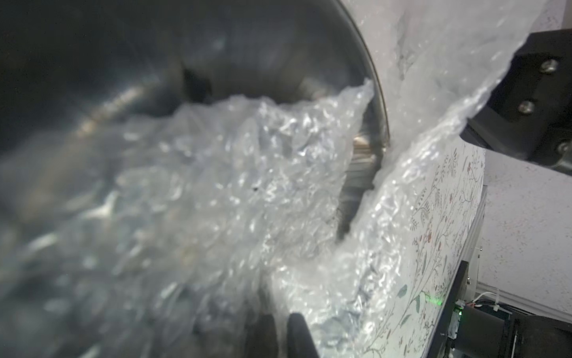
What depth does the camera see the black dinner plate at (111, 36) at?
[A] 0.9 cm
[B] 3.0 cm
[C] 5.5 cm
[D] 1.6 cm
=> [C]
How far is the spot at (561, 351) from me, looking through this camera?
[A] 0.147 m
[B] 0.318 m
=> [B]
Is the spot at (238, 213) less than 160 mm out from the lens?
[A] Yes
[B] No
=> [A]
